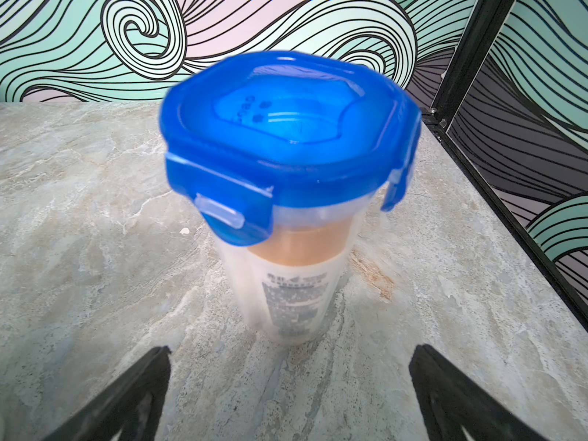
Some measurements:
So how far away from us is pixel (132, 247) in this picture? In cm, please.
Roughly 21.2 centimeters.
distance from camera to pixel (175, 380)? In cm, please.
Roughly 15.5 centimeters.
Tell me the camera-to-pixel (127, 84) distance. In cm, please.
Roughly 37.2 centimeters.
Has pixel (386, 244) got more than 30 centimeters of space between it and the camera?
Nope.
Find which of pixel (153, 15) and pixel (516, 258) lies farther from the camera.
Pixel (153, 15).
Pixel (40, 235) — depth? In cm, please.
Roughly 21.2 centimeters.
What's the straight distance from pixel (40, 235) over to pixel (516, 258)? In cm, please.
Roughly 43.9 centimeters.
